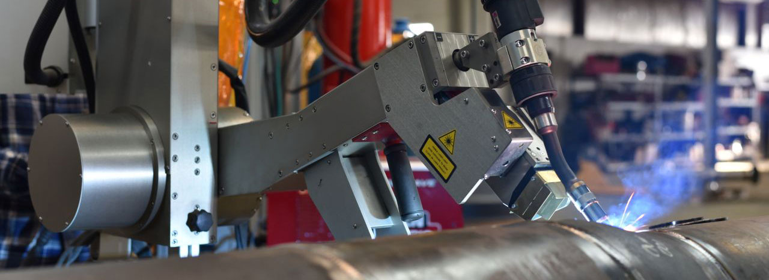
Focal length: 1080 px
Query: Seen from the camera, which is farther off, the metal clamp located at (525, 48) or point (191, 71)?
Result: Point (191, 71).
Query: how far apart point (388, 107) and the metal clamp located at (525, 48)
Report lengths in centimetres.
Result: Roughly 21 cm.
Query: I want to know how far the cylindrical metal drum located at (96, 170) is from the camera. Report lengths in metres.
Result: Roughly 1.57 m.
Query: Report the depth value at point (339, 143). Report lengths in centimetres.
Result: Roughly 146 cm.
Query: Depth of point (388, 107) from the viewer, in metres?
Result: Roughly 1.38 m.
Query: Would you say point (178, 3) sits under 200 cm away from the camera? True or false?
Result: True.
